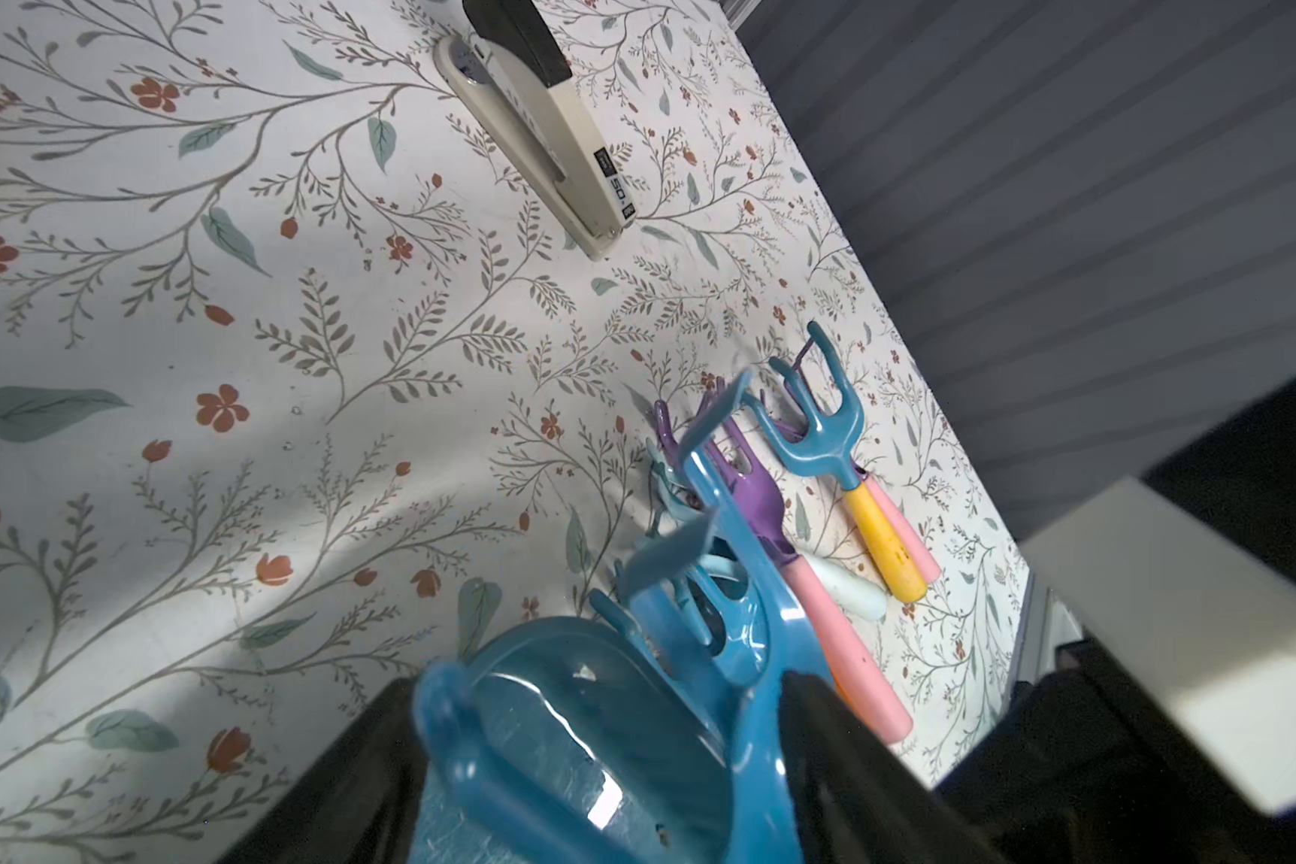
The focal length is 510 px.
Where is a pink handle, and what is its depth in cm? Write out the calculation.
Position in the image: (867, 692)
Endpoints: (785, 566), (899, 740)
Span in the image = √((899 - 785)² + (740 - 566)²) = 208 px
True span ≈ 11.7 cm
Distance from the camera = focal length · true span / span in the image = 510 · 11.7 / 208 = 28.7 cm
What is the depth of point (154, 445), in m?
0.17
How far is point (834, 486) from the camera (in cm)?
39.8
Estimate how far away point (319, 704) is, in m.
0.18
